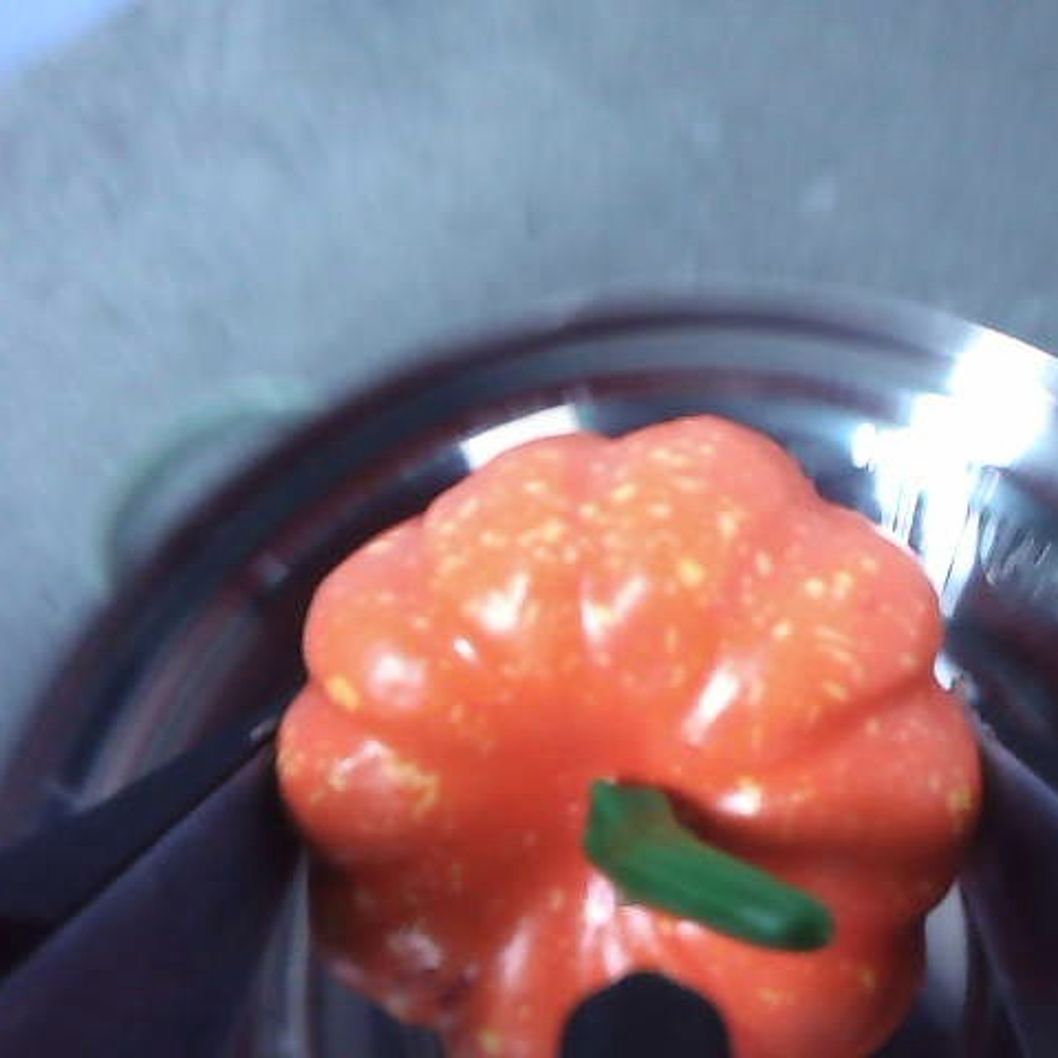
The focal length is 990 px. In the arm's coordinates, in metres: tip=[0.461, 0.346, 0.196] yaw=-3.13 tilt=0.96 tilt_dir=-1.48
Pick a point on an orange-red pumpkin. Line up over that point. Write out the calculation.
Orange-red pumpkin: pixel (633, 686)
Spot straight below the gripper: (627, 717)
Gap right in the picture: about 0.004 m
Gap up in the picture: about -0.012 m, ignoring height (the point only appears above the landing spot because of the viewpoint)
Picture right, in the arm's axes = (cos(yaw), sin(yaw)) = (cos(-3.13), sin(-3.13)) = (-1.000, -0.012)
Picture up, in the arm's axes = (-sin(yaw), cos(yaw)) = (0.012, -1.000)
Move = gap right * picture right + gap up * picture up = 0.004 * (-1.000, -0.012) + (-0.012) * (0.012, -1.000) = (-0.004, 0.012) m
Target = tip + move = (0.461, 0.346) + (-0.004, 0.012) = (0.457, 0.358) m
Length of the move = sqrt((-0.004)^2 + 0.012^2) = 0.013 m
Lined up before moving (within 0.02 m)? 0.013 < 0.02, so yes
